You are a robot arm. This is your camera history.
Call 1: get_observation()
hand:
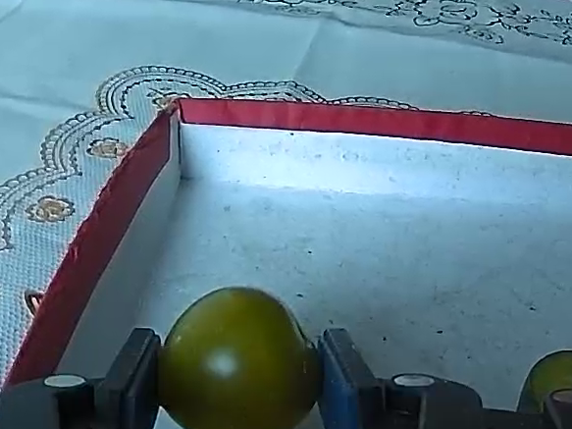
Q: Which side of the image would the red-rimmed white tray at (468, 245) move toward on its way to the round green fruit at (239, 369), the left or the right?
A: Left
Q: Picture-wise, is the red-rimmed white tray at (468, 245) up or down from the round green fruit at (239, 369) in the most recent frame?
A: Up
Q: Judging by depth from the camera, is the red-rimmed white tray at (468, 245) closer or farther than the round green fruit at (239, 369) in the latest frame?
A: Farther
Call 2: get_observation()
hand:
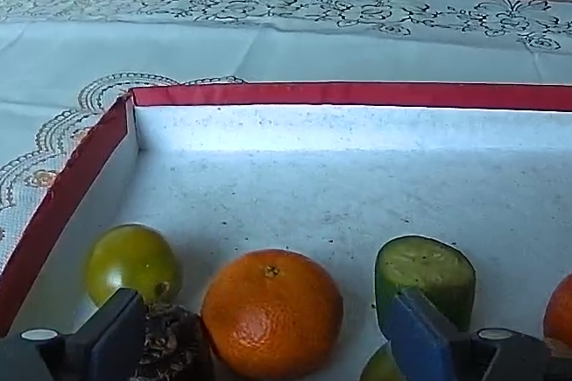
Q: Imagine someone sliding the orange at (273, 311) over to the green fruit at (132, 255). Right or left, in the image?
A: Left
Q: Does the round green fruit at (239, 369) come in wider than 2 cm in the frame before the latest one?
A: Yes
